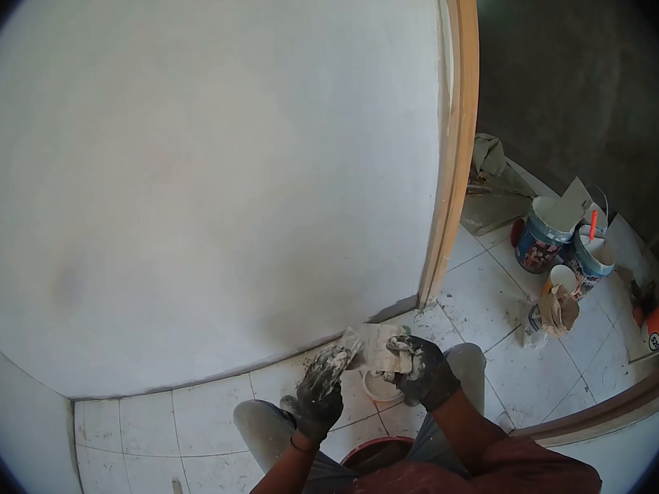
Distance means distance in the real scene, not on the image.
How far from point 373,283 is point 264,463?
69.6cm

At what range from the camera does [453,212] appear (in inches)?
28.85

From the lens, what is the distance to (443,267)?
935 millimetres

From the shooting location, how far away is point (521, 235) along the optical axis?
3.819 ft

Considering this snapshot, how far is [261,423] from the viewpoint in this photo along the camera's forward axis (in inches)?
18.83

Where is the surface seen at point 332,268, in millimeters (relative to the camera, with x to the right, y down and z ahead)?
(9, 65, 765)

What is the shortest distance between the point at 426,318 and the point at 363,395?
1.541 feet

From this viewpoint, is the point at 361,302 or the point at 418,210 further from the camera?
the point at 361,302

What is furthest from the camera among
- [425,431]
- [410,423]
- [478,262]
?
[478,262]

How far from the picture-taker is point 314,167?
1.688 ft

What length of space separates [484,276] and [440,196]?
78.3 cm

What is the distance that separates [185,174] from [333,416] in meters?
0.50

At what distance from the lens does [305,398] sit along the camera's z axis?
13.94 inches

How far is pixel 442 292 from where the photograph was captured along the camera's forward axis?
1208mm

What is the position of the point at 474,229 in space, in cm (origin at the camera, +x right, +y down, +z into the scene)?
(90.5, -10.4, 139.7)

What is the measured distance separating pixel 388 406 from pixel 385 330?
706 millimetres

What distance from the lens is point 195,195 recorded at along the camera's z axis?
43.0 cm

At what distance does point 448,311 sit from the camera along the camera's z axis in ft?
3.68

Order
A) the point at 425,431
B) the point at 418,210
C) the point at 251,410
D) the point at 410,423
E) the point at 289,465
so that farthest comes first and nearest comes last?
the point at 410,423, the point at 418,210, the point at 251,410, the point at 425,431, the point at 289,465

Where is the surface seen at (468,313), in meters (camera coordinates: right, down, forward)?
(0.689, 0.330, 1.095)

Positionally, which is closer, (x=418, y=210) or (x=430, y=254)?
(x=418, y=210)

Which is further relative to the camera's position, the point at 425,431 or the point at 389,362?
the point at 425,431

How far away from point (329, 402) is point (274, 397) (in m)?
0.79
